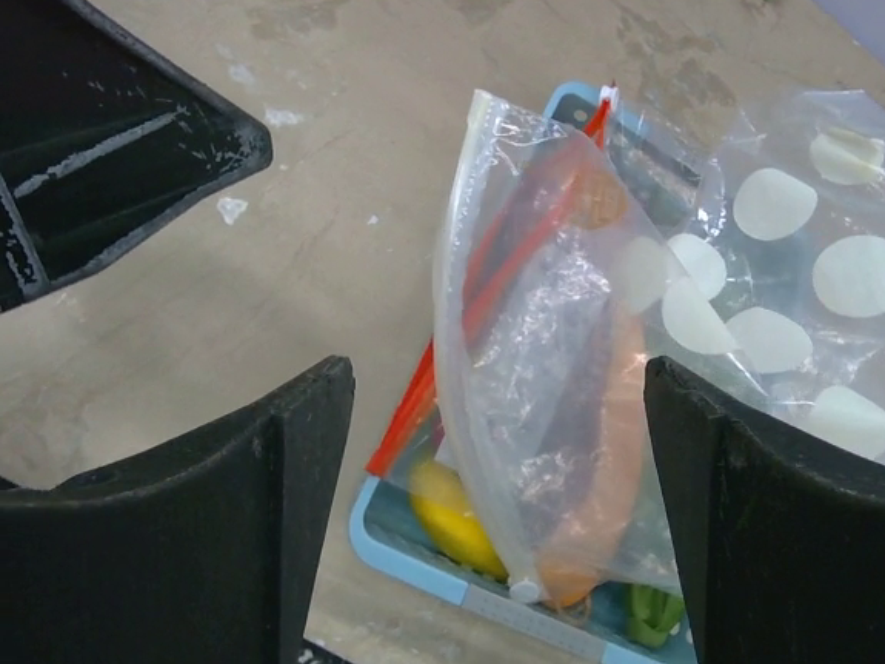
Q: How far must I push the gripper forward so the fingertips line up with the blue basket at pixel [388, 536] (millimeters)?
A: 17 millimeters
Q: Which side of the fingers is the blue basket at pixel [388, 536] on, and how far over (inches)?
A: 2.2 inches to the left
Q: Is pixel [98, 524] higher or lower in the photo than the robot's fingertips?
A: lower
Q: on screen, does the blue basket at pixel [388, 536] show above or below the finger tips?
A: below
